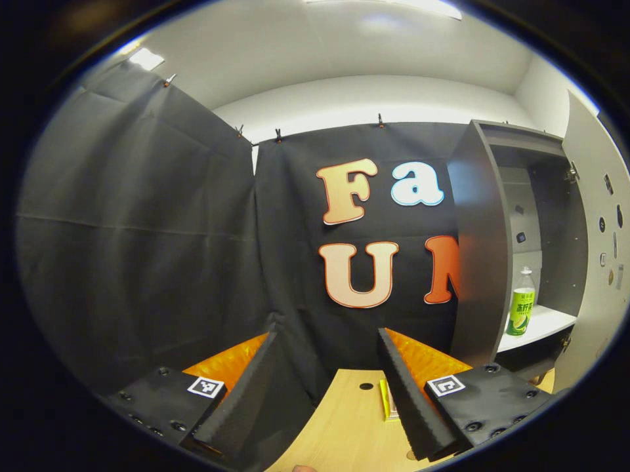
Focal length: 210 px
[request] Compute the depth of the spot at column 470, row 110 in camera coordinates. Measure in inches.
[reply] Around 40.8 inches.
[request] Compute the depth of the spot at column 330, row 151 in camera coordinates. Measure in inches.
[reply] Depth: 37.5 inches.
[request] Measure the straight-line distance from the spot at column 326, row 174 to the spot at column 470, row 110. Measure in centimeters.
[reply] They're about 145.9 centimeters apart.
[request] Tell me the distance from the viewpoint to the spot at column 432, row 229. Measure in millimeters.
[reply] I'd estimate 740 millimeters.
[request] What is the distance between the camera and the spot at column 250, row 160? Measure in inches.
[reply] It's about 39.2 inches away.
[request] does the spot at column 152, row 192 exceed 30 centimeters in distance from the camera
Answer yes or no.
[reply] Yes.
